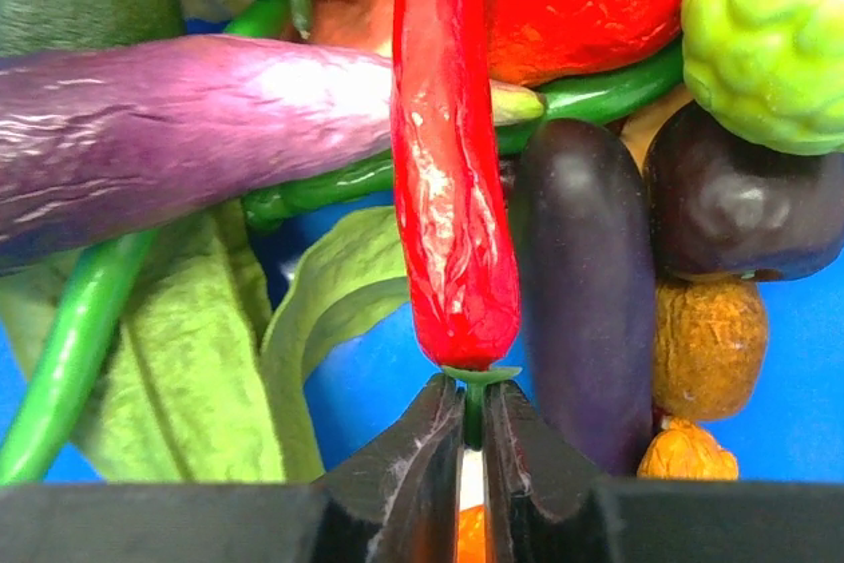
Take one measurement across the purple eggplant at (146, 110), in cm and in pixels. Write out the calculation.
True span ≈ 3.9 cm
Endpoints: (138, 45), (161, 222)
Span in the image = √((161 − 138)² + (222 − 45)²) = 178 px
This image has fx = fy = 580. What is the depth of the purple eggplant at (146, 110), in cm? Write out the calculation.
Depth = focal length × true span / span in the image = 580 × 3.9 / 178 = 12.7 cm
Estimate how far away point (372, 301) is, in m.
0.23
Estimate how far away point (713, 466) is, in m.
0.21
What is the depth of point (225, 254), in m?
0.18
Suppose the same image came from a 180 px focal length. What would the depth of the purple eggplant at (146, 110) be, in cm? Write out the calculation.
Depth = focal length × true span / span in the image = 180 × 3.9 / 178 = 3.9 cm
